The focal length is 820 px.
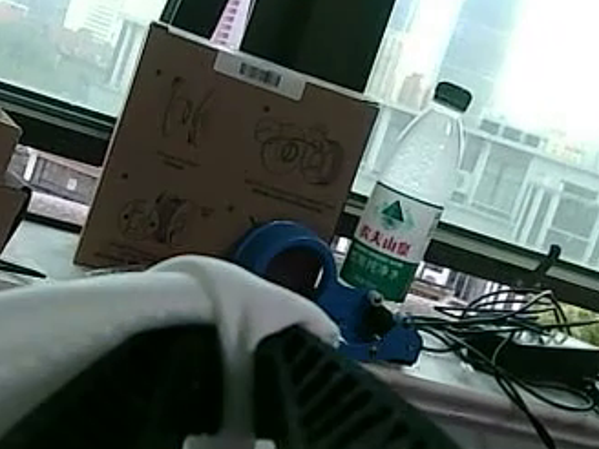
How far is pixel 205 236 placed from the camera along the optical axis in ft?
1.917

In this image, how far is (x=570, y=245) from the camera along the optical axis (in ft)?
3.908

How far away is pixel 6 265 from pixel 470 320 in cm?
40.9

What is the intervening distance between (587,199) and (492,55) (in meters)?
0.269

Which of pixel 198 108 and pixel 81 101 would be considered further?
pixel 81 101

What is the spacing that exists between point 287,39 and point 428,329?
0.303 metres

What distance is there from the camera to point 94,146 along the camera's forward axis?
93.2 cm

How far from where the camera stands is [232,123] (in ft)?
1.902

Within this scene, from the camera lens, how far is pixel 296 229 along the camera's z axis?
1.943 feet

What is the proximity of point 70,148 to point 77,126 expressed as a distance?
2.6cm

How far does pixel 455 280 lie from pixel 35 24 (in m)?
0.618

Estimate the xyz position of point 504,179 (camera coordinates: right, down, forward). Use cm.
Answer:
(28.0, -6.1, 112.5)

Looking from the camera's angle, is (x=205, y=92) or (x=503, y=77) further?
(x=503, y=77)

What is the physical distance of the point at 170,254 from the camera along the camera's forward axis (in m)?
0.577

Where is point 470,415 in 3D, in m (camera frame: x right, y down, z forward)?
(0.132, 0.147, 0.643)

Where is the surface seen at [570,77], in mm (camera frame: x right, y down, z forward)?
(363, -197, 1101)

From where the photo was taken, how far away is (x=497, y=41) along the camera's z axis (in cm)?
105.2

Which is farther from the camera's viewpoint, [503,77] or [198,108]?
[503,77]

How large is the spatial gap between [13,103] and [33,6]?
11.4 cm

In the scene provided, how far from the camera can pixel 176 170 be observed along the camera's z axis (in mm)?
570

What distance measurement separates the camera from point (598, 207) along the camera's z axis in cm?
118.3
